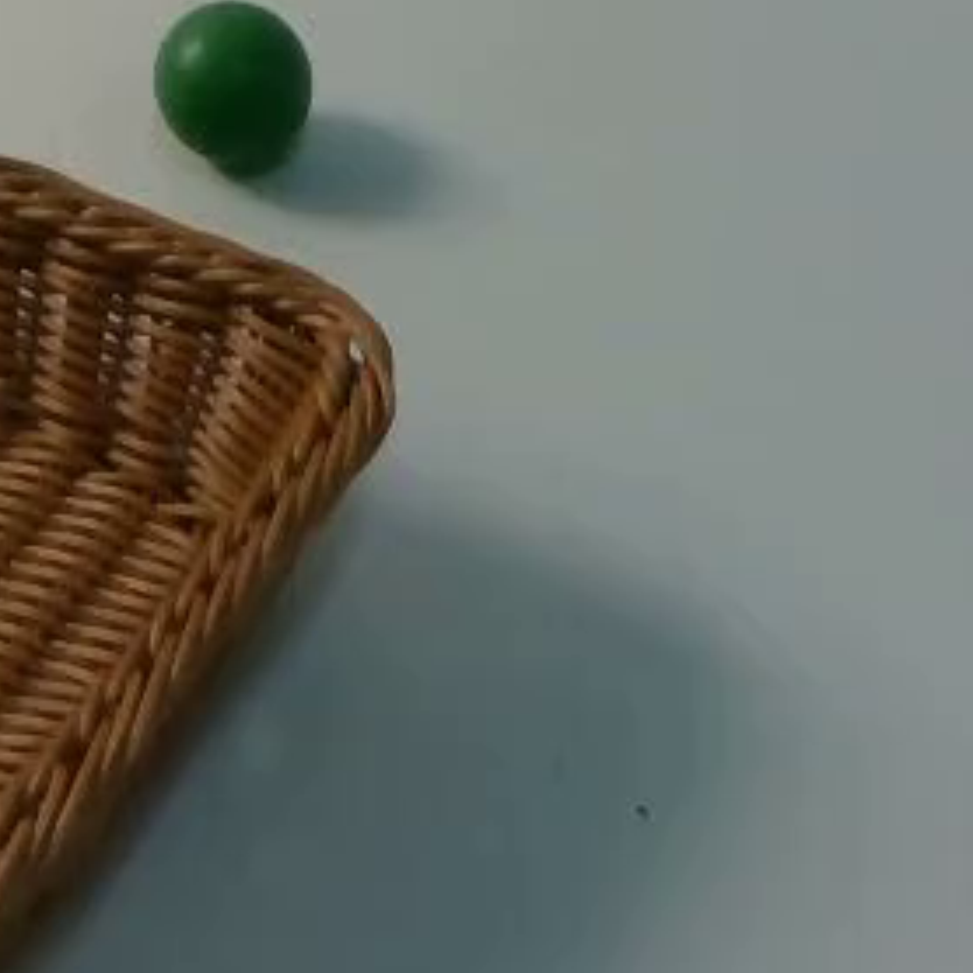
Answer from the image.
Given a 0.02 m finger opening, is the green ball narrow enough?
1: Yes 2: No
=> 2
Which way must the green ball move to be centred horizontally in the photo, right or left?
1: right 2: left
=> 1
